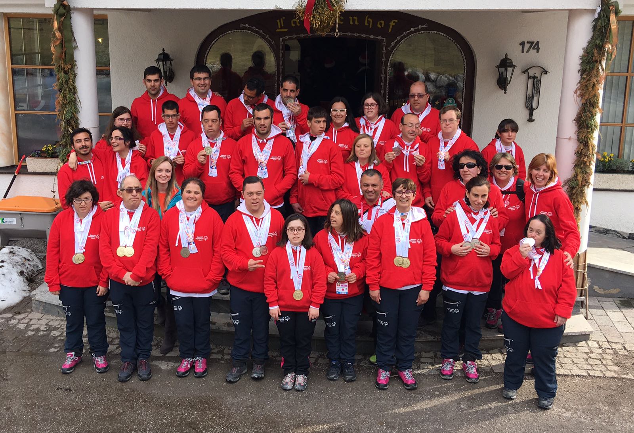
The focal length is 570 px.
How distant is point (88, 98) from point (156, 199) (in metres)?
1.82

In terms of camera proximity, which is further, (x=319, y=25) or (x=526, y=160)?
(x=526, y=160)

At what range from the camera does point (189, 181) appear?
490 centimetres

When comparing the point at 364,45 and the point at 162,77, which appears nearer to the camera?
the point at 162,77

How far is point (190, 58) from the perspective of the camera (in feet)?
27.2

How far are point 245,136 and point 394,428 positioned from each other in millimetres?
3121

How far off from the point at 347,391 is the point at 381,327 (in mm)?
625

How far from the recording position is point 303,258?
15.8ft

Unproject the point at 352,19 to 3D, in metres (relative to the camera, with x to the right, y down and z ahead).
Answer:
(0.51, -2.83, 8.14)

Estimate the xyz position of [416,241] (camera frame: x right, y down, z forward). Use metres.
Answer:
(0.85, 0.21, 4.86)

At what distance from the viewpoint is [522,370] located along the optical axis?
15.7ft

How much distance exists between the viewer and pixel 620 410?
4.66 metres

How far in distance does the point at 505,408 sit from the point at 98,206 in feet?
13.1

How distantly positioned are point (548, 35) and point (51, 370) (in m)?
7.41

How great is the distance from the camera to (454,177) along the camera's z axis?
5402 millimetres

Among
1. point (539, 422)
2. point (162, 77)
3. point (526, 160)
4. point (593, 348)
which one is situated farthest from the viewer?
point (526, 160)

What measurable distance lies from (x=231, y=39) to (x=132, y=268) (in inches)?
181

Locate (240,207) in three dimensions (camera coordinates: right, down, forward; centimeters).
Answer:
(-67, -7, 493)

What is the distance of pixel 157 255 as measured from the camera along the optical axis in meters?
5.05

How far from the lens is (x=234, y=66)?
332 inches

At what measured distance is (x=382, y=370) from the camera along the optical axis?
501 cm

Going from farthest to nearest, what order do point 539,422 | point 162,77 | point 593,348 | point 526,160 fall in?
point 526,160 → point 162,77 → point 593,348 → point 539,422

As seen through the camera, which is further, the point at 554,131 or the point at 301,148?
the point at 554,131
